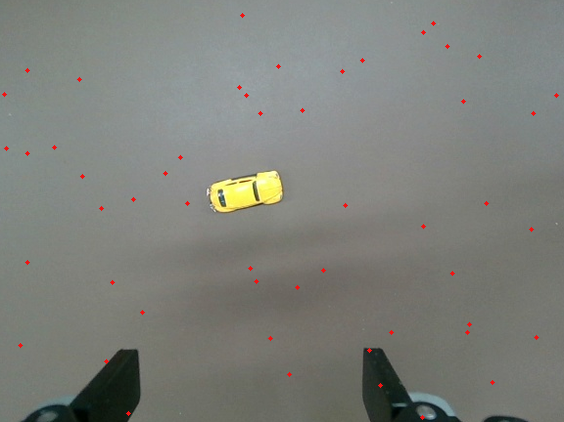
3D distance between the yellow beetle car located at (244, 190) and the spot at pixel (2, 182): 0.361 m
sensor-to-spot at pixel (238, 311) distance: 0.604 m
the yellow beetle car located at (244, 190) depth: 0.544 m
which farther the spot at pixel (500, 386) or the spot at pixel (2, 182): the spot at pixel (500, 386)
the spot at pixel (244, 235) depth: 0.584 m
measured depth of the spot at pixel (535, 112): 0.570 m
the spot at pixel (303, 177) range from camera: 0.572 m
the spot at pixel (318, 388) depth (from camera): 0.633 m
